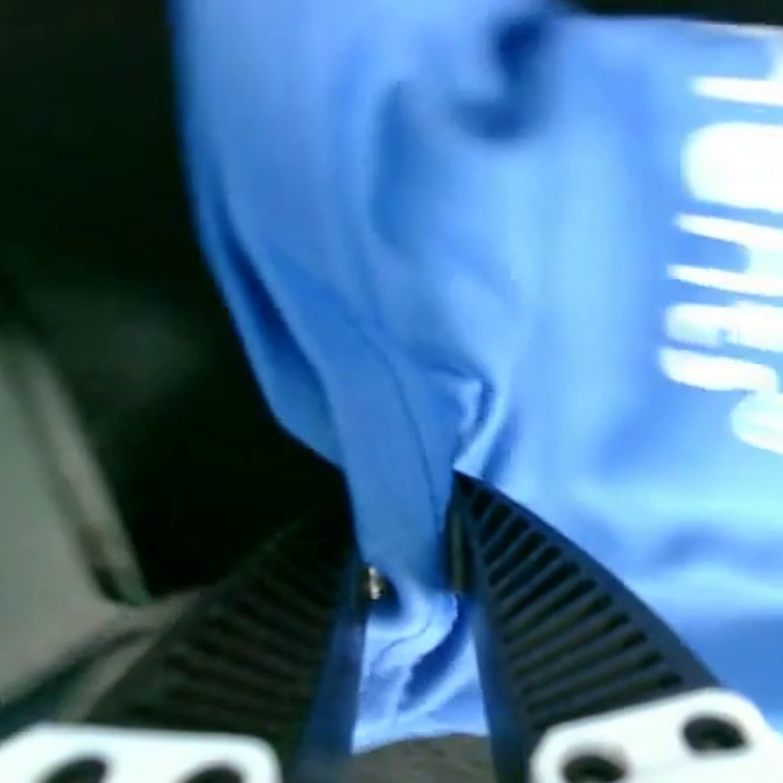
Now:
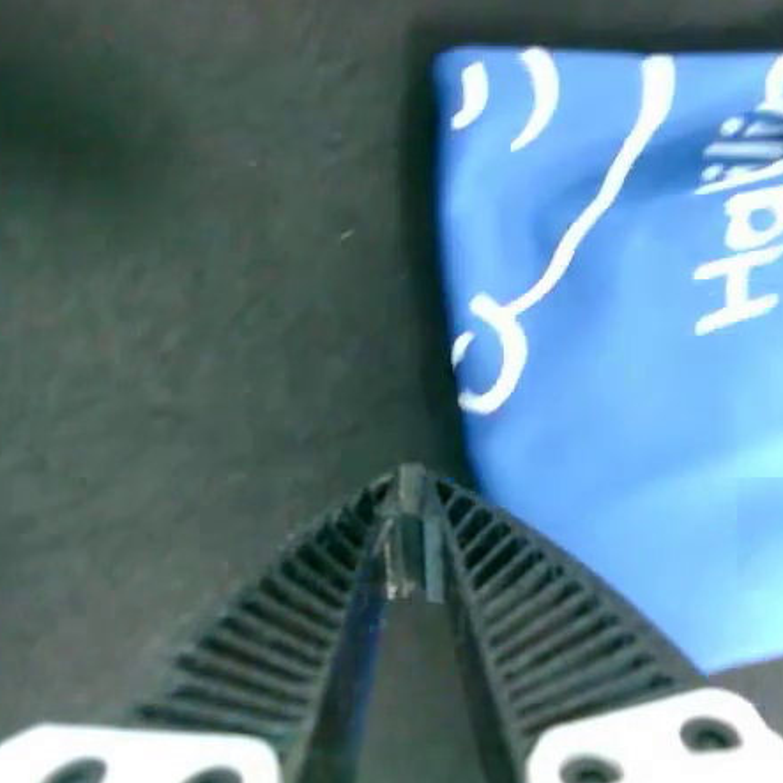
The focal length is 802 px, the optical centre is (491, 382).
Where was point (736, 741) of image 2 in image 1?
on the gripper
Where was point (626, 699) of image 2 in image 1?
on the gripper
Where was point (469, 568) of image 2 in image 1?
on the gripper
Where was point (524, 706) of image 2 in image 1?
on the gripper
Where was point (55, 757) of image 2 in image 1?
on the gripper
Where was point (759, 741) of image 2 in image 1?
on the gripper
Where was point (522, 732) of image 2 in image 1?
on the gripper
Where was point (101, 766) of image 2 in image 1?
on the gripper
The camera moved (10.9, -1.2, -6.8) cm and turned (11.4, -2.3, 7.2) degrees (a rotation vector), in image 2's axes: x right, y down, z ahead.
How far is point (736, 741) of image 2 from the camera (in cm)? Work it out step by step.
Match in image 1: it moves with the camera, so can't triangulate
Depth ~ 7.6 cm
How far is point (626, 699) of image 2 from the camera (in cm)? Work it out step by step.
Match in image 1: it moves with the camera, so can't triangulate
Depth ~ 8.2 cm
